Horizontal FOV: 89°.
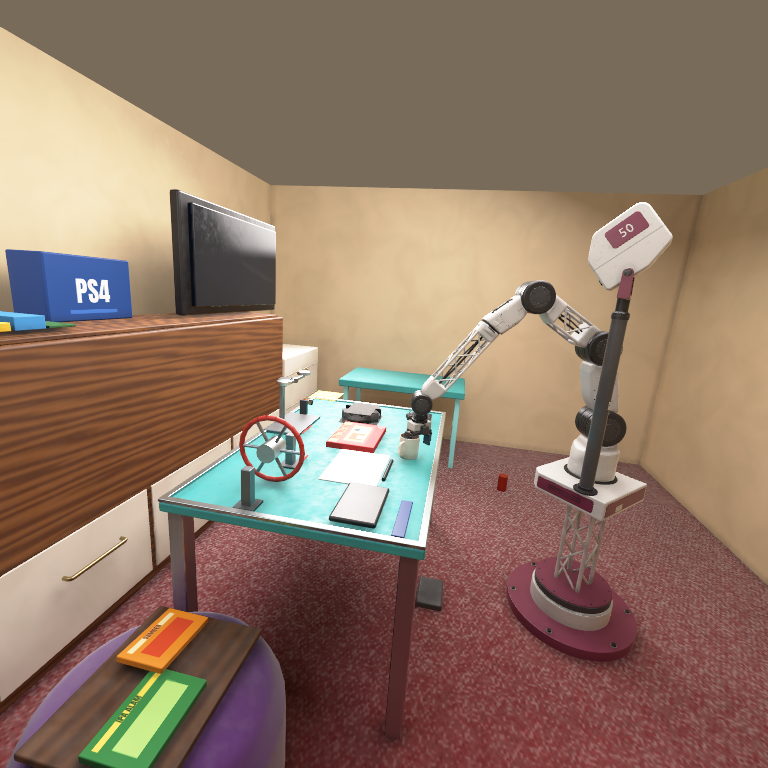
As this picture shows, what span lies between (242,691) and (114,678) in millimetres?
336

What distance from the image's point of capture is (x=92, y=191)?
2.045 meters

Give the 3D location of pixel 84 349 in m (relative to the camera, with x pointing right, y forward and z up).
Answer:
(-1.075, 1.409, 0.124)

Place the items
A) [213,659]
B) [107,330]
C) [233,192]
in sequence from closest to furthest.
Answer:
[213,659] < [107,330] < [233,192]

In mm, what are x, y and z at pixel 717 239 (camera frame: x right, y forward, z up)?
(2474, 2911, 1072)

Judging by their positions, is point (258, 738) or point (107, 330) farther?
point (107, 330)

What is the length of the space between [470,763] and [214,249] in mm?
2590

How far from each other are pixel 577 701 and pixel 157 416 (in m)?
2.054

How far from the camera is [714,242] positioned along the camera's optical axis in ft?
9.655

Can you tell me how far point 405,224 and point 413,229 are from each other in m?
0.088

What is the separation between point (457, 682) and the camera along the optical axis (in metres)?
1.482

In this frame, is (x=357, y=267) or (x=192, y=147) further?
(x=357, y=267)

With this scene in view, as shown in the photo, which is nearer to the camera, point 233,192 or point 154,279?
point 154,279

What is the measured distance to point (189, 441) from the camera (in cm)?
204.0

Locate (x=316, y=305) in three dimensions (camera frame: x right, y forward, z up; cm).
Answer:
(-68.4, 397.8, 79.6)

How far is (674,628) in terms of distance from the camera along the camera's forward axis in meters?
1.807

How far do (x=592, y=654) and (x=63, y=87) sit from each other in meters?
3.449

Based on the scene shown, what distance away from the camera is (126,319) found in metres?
1.918

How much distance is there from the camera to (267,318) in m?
2.742

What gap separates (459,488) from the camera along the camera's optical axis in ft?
9.812

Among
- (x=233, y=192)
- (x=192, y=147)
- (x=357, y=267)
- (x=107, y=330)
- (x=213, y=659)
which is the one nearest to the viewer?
(x=213, y=659)

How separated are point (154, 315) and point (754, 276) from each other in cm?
367.3

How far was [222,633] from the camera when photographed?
1.195m
